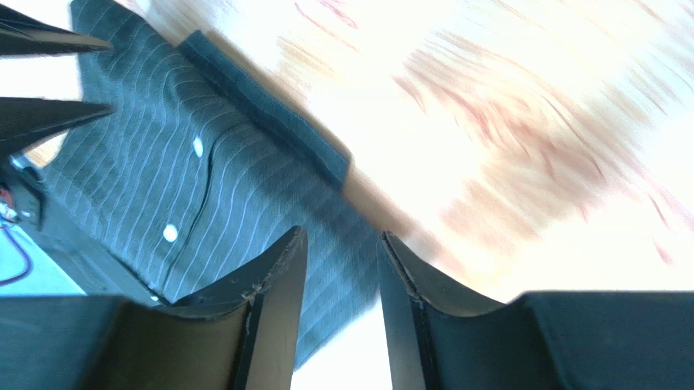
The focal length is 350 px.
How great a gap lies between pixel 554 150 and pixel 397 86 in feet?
0.31

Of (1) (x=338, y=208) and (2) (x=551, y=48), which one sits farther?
(1) (x=338, y=208)

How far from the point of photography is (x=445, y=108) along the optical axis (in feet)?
0.67

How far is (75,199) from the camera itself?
0.30 meters

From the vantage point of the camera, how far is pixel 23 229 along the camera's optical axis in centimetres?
51.1

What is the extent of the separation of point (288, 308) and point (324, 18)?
18.0 centimetres

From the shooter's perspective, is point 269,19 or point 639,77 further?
point 269,19

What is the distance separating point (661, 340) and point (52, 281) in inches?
28.17

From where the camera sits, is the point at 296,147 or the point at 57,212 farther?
the point at 57,212

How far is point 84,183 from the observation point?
0.979 feet

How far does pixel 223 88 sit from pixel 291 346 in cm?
19.9

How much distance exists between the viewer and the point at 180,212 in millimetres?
268

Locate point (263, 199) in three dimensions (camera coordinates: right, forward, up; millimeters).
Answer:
(-52, 218, -3)

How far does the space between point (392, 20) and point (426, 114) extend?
2.23 inches

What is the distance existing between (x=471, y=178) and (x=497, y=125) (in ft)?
0.11

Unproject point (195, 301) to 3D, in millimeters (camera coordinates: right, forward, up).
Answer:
(-31, 72, -22)

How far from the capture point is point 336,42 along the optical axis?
21.7 cm

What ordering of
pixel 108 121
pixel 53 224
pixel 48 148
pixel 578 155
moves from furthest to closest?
1. pixel 53 224
2. pixel 48 148
3. pixel 108 121
4. pixel 578 155

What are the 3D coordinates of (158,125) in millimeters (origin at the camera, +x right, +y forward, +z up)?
(-136, 249, 50)

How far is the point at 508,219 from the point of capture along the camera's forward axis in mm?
211

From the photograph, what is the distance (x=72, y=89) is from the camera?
1.144ft

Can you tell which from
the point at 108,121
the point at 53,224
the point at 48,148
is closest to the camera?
the point at 108,121

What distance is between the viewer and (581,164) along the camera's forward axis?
0.18 m
